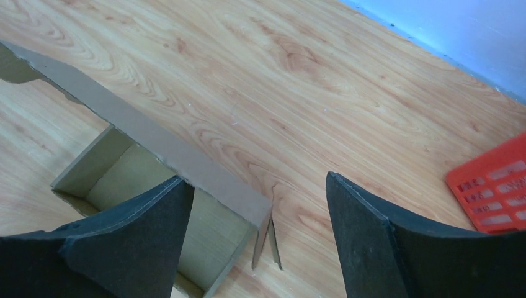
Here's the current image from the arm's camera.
How far to the left or right of where the gripper is pointing is the box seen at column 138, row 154? (Unit: cm) Leave out the unit. Count left as positive.
14.0
How far away along the pointing direction is the box from the gripper fingertips? (Unit: cm) Leave out the unit.
11.3
